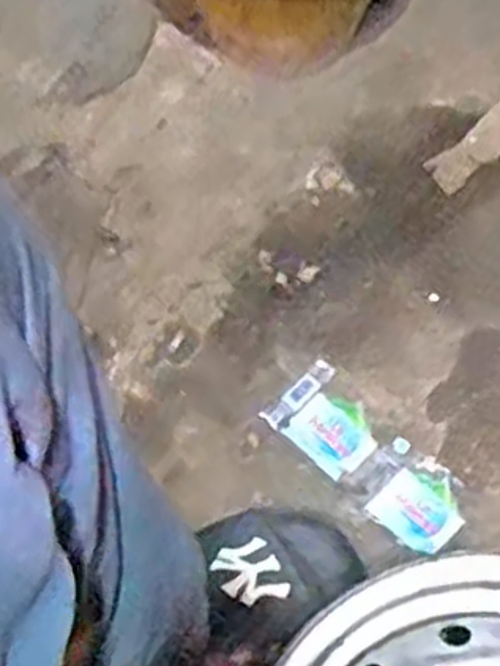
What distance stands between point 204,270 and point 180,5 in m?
0.281

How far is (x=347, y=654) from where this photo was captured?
25.60 inches

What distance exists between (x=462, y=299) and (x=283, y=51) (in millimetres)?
292

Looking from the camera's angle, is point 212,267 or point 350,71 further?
point 350,71

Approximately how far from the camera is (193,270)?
3.031 ft

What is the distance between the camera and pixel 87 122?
98.3 cm

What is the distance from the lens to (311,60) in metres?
0.980

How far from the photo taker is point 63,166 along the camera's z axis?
0.959 meters

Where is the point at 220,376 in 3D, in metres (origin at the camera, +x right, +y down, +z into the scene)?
(-0.026, 0.039, 0.874)

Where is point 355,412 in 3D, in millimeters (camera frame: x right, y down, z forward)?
(91, 69, 856)

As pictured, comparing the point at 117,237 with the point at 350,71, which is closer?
the point at 117,237

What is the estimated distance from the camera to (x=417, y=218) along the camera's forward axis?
93.7 centimetres

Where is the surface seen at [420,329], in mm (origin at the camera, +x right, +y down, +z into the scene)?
(152, -3, 892)

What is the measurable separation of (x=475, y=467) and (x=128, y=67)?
509 millimetres

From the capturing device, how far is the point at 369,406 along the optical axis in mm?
858

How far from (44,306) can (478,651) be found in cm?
39.5

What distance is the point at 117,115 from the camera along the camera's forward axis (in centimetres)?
98.7

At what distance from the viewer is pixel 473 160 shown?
0.967 m

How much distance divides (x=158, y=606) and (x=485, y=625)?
222 mm

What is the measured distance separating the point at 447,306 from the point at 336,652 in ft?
1.196
